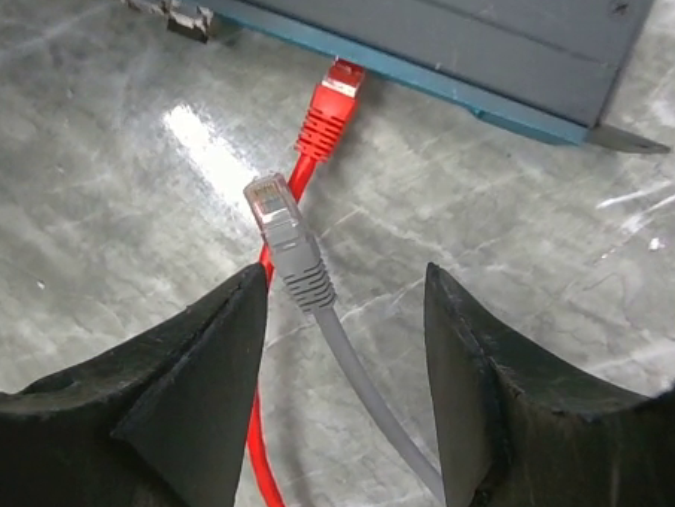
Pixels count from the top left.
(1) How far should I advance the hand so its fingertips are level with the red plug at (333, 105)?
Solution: 0.055 m
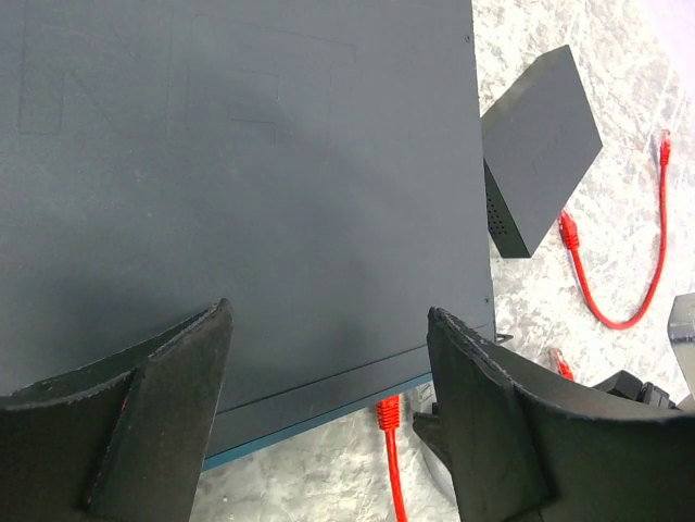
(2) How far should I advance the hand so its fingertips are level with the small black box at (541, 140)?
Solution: 0.201 m
